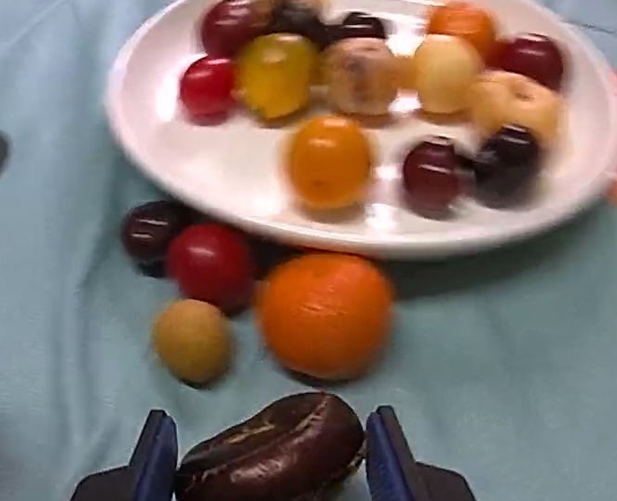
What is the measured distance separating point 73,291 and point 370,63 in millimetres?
165

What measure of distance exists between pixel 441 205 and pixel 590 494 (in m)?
0.124

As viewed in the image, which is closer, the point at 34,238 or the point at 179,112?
the point at 34,238

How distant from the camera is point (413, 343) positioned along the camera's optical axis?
204 millimetres

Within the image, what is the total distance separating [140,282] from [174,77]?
0.443ft

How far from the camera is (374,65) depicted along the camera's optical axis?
253 millimetres

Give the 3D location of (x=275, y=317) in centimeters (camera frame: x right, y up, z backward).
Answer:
(-1.0, -2.1, -18.0)

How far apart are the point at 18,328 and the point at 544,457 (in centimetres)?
20.3

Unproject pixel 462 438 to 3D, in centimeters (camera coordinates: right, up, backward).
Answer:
(5.2, -6.2, -17.9)

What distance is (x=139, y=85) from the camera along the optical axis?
0.277 metres

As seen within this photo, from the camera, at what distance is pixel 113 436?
17.8 cm

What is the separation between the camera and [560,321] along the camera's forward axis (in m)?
0.207

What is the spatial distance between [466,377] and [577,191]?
86mm

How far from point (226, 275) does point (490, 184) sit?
0.370 ft

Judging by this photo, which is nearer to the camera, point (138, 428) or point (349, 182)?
point (138, 428)

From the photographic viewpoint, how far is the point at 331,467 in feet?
0.344

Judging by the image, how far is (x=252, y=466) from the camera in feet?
0.333

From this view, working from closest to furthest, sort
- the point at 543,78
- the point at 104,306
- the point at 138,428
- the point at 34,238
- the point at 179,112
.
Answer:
the point at 138,428 < the point at 104,306 < the point at 34,238 < the point at 543,78 < the point at 179,112

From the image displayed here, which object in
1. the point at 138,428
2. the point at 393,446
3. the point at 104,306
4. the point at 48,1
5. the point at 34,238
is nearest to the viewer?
the point at 393,446

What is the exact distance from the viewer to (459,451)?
0.576 ft

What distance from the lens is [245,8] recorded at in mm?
291

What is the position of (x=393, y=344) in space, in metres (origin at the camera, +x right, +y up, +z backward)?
(0.031, -0.034, -0.204)
